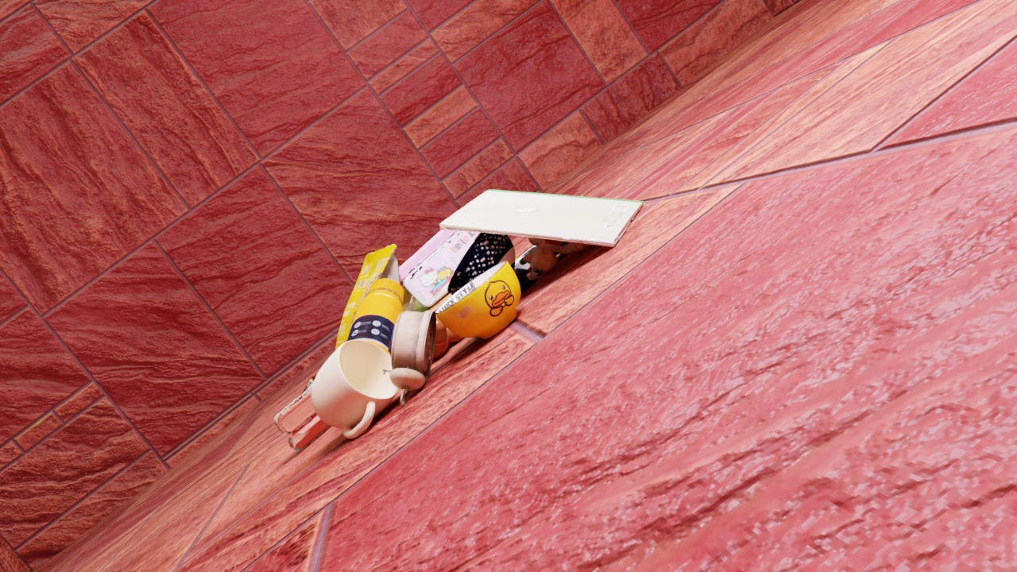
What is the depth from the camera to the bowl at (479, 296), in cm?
95.6
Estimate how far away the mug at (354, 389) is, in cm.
96.5
